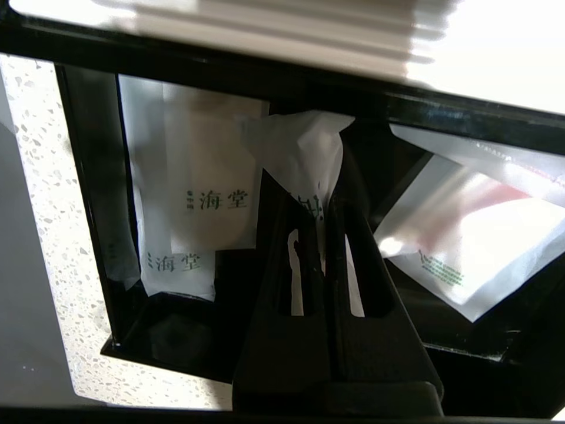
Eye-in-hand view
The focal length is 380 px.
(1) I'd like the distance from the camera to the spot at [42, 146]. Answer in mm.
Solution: 186 mm
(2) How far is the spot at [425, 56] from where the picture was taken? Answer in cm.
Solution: 8.3 cm
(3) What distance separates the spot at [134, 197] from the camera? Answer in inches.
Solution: 6.6 in
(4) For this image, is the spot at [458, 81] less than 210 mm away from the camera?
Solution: yes
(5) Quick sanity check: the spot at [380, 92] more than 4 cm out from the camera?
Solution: yes
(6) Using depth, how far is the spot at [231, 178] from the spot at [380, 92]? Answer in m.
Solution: 0.082 m
